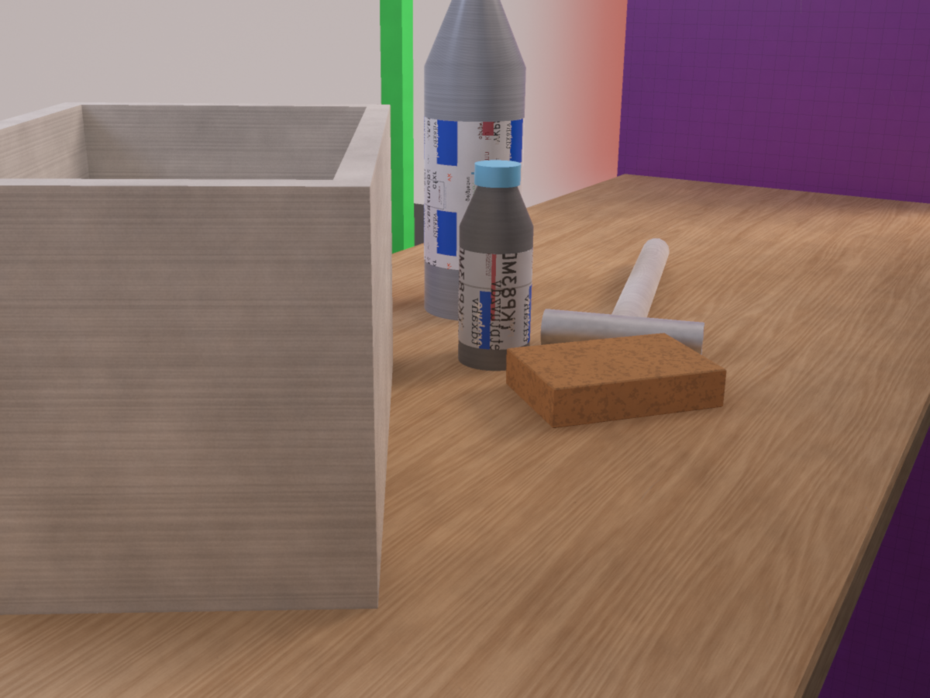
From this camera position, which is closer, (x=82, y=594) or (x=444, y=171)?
(x=82, y=594)

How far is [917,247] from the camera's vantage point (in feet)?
3.400

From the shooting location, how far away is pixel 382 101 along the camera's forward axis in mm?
3238

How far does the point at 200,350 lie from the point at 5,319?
0.069 meters

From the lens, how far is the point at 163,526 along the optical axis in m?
0.393

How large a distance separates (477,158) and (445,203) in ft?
0.137

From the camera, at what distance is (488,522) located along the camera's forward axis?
478mm

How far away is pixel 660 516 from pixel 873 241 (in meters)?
0.693

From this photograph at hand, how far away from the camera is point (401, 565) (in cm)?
44.0

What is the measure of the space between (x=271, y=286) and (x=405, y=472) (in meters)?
0.189

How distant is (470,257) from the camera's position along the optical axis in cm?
65.7

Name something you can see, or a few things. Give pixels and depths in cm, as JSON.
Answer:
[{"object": "box", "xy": [614, 379], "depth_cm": 59.1}]

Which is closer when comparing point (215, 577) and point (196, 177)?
point (215, 577)

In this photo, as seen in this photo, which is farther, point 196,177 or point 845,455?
point 196,177

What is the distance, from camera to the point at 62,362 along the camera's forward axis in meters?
0.370

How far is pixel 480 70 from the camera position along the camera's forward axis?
720 millimetres

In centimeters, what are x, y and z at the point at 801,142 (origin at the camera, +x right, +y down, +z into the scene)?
(44.0, -27.0, 133.0)

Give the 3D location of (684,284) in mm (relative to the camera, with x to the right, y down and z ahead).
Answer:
(192, -57, 890)
